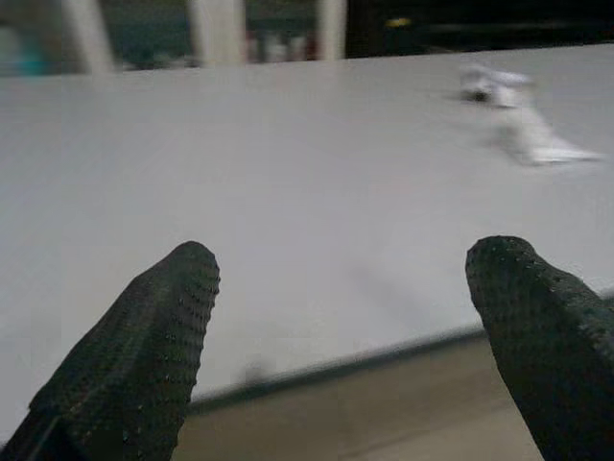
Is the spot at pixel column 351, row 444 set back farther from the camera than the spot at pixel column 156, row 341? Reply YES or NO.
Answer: YES
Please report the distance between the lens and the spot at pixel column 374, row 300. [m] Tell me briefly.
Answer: Looks like 0.23 m.
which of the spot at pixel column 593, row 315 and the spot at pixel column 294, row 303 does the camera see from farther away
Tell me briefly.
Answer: I think the spot at pixel column 294, row 303.
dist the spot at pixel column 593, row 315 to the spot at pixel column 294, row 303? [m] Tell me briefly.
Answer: 0.18 m or so.
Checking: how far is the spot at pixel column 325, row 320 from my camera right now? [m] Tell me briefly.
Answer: 0.22 m or so.
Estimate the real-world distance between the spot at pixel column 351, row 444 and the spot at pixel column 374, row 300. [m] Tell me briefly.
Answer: I'd say 0.77 m.
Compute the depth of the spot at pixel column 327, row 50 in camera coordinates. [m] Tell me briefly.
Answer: It's 1.12 m away.
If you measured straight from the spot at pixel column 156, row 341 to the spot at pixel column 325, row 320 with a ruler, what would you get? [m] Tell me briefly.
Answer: That's roughly 0.16 m.
